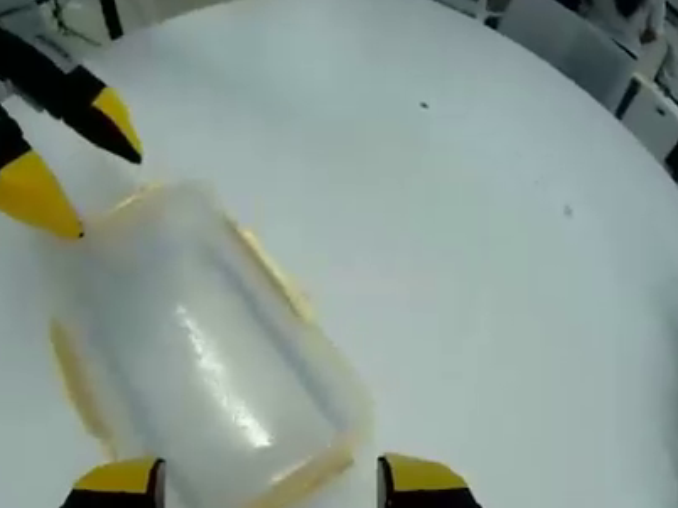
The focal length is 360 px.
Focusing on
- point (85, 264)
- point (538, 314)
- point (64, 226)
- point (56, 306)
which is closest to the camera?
point (64, 226)

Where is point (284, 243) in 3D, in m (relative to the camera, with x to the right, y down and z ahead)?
(-0.041, -0.008, 0.265)

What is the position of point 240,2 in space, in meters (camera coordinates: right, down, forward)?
(-0.171, -0.534, 0.596)

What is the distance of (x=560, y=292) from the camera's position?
0.291m

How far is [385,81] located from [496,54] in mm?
393

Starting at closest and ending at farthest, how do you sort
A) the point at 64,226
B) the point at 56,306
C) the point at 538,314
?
the point at 64,226 < the point at 56,306 < the point at 538,314

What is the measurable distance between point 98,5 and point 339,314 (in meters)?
0.981

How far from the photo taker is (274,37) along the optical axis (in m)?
0.482

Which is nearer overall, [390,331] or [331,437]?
[331,437]

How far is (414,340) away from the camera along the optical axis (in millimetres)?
240

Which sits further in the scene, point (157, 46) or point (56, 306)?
point (157, 46)

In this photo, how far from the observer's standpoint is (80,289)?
214mm

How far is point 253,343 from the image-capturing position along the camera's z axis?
21.9cm

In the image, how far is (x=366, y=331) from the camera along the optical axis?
23.7 cm

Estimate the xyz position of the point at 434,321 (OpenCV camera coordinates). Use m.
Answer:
(0.070, 0.047, 0.251)

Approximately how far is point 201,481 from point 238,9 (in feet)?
2.430

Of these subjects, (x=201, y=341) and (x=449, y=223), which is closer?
(x=201, y=341)

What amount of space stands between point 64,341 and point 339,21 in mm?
651

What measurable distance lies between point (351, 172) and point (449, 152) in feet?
0.409

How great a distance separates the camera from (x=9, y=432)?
14.3cm

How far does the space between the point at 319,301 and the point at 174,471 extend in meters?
0.146

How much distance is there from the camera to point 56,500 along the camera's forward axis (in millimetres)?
130

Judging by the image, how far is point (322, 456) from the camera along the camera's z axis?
187 mm
